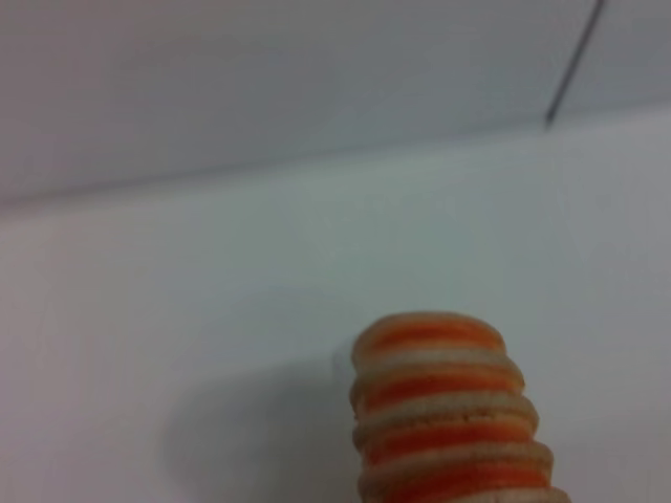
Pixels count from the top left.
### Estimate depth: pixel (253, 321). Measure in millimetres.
364mm

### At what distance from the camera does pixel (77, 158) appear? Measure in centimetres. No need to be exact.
37cm

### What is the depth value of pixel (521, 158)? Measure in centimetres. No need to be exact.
43cm

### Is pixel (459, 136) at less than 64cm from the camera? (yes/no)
yes

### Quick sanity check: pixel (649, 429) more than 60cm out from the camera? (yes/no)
no

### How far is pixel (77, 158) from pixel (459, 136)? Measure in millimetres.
240mm

